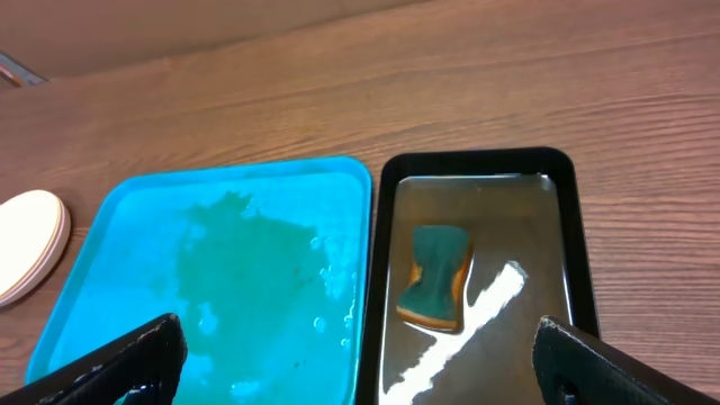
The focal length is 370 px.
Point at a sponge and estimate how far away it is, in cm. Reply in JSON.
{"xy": [431, 298], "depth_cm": 32.9}
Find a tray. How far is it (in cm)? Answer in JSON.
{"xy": [226, 246], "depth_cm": 45.4}
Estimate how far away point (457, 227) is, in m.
0.383
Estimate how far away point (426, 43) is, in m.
0.540
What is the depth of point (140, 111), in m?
0.660
